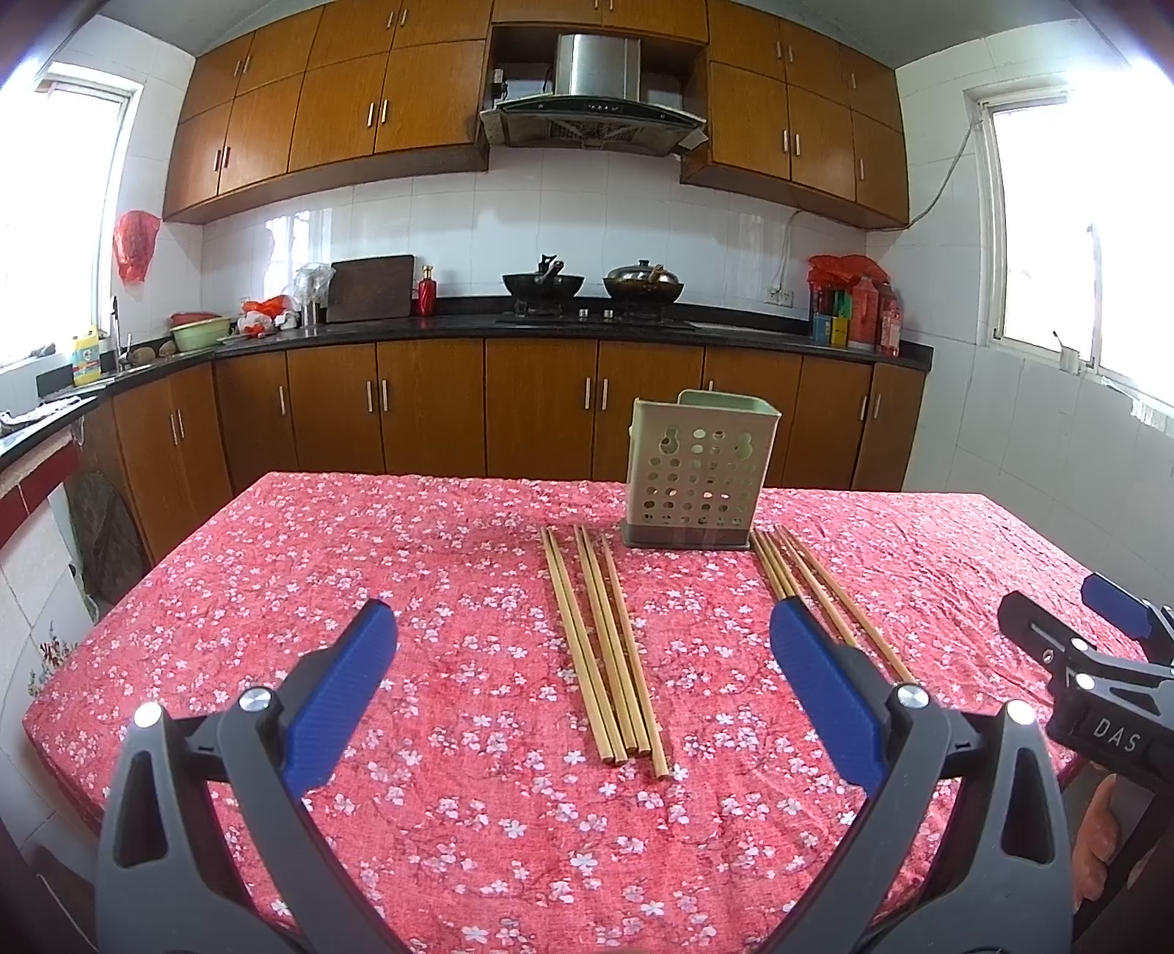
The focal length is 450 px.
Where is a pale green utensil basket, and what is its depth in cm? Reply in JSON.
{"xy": [698, 455], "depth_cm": 39.0}
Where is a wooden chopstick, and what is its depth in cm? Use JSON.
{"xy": [613, 574], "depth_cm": 37.6}
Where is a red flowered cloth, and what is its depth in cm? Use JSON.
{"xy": [475, 809], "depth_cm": 17.5}
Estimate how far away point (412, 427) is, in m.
1.479
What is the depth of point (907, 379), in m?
1.609
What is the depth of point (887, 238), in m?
1.712
